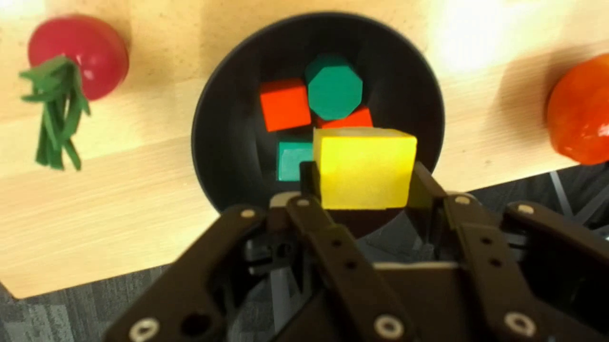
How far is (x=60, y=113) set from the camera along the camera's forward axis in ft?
0.543

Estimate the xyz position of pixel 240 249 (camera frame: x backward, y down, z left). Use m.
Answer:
(-0.101, 0.022, 0.019)

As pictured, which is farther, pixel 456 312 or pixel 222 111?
pixel 222 111

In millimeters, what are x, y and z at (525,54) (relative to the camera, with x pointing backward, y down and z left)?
(-292, -99, -184)

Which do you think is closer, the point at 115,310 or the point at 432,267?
the point at 432,267

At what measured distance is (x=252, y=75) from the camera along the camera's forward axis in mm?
250

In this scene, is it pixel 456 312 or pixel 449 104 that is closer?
pixel 456 312

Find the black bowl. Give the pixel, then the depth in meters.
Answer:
(228,128), 0.256 meters

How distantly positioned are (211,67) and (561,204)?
5.779ft

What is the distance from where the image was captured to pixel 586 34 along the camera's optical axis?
0.292 metres

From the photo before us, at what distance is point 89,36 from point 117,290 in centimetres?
157.5

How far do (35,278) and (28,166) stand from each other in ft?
0.405

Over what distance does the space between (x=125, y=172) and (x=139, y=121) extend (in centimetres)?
4.9

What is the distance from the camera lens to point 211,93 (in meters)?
0.211

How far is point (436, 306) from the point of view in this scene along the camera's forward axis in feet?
0.266

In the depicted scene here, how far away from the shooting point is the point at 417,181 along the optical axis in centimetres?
15.1

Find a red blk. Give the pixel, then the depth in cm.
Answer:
(358, 118), 25.1 cm

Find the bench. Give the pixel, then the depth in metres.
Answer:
(157, 166), 0.294 metres

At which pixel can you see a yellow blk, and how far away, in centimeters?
[366,171], 15.0 centimeters

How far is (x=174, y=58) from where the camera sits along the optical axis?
0.834ft

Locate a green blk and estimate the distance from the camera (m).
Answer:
(291, 162), 0.268 m

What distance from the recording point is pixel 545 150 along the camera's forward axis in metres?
0.343
